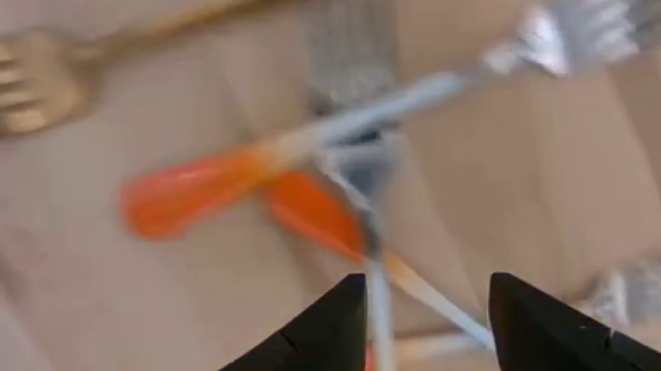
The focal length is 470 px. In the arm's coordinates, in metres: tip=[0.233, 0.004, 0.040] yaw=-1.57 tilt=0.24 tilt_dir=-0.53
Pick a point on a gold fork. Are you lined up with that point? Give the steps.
Gold fork: at (6, 92)
Spot straight below the gripper: (402, 240)
Gap right in the image ≈ -0.117 m
Gap up in the image ≈ 0.049 m
Image right, in the arm's axes = (cos(yaw), sin(yaw)) = (cos(-1.57), sin(-1.57)) = (0.001, -1.000)
Image up, in the arm's axes = (-sin(yaw), cos(yaw)) = (1.000, 0.001)
Move = gap right × image right + gap up × image up = -0.117 × (0.001, -1.000) + 0.049 × (1.000, 0.001) = (0.049, 0.117) m
Goal = tip + move = (0.233, 0.004) + (0.049, 0.117) = (0.282, 0.121) m
Distance to move = √(0.049² + 0.117²) = 0.127 m
Lined up (within 0.02 m)? 0.127 ≥ 0.02, so no
